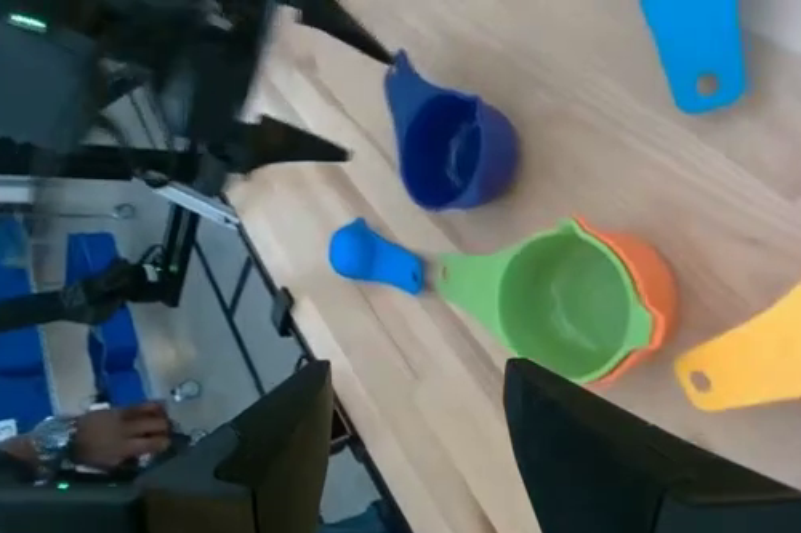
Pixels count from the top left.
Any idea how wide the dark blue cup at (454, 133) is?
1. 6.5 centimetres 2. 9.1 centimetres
2
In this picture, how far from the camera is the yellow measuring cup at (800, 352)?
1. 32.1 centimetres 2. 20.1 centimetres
2
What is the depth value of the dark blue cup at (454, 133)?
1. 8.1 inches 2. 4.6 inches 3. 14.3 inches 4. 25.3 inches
3
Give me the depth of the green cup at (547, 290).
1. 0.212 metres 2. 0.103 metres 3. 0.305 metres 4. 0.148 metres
3
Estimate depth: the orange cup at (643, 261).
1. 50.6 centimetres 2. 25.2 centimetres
2
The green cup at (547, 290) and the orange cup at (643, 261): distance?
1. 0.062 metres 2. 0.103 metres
1
